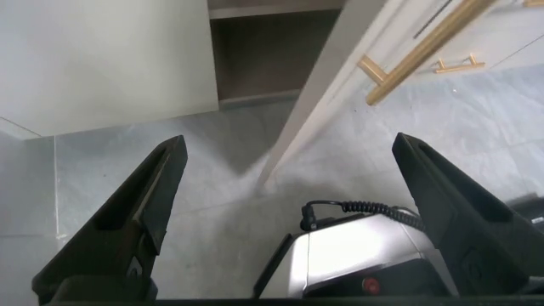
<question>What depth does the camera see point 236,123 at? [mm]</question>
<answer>I'd say 803 mm.</answer>
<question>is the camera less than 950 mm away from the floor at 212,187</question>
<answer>Yes.</answer>
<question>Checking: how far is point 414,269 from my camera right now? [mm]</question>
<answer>That's 525 mm.</answer>
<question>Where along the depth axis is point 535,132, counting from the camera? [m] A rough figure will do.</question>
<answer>Approximately 0.96 m.</answer>
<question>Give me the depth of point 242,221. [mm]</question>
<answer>743 mm from the camera.</answer>
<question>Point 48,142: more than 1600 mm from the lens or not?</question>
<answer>No.</answer>
